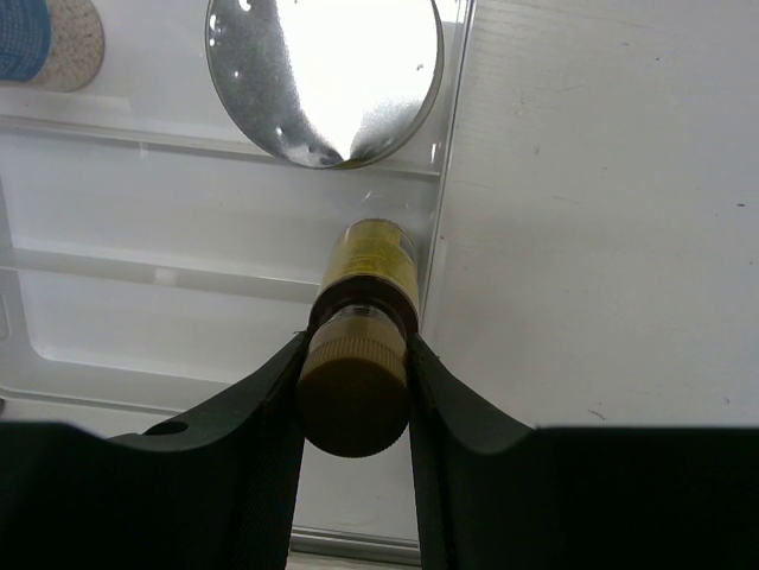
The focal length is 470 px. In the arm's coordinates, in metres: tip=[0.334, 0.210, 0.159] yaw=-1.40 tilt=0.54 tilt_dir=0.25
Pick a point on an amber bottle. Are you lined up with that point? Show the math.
Amber bottle: pixel (370, 254)
Where the gripper would land: (360, 343)
Error right in the image ≈ 0.000 m
Error up in the image ≈ 0.020 m
Image right, in the arm's axes = (cos(yaw), sin(yaw)) = (cos(-1.40), sin(-1.40)) = (0.170, -0.985)
Image up, in the arm's axes = (-sin(yaw), cos(yaw)) = (0.985, 0.170)
Move = error right · image right + error up · image up = 0.000 · (0.170, -0.985) + 0.020 · (0.985, 0.170) = (0.020, 0.003) m
Target = tip + move = (0.334, 0.210) + (0.020, 0.003) = (0.354, 0.213) m
Distance to move = √(0.020² + 0.003²) = 0.02022 m
Lined up (within 0.02 m)? 0.02022 ≥ 0.02, so no
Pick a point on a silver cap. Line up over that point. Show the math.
Silver cap: pixel (324, 77)
Where the gripper would land: (360, 343)
Error right in the image ≈ -0.007 m
Error up in the image ≈ 0.076 m
Image right, in the arm's axes = (cos(yaw), sin(yaw)) = (cos(-1.40), sin(-1.40)) = (0.170, -0.985)
Image up, in the arm's axes = (-sin(yaw), cos(yaw)) = (0.985, 0.170)
Move = error right · image right + error up · image up = -0.007 · (0.170, -0.985) + 0.076 · (0.985, 0.170) = (0.074, 0.020) m
Target = tip + move = (0.334, 0.210) + (0.074, 0.020) = (0.408, 0.230) m
Distance to move = √(0.074² + 0.020²) = 0.077 m
Already lined up (within 0.02 m)? 0.077 ≥ 0.02, so no
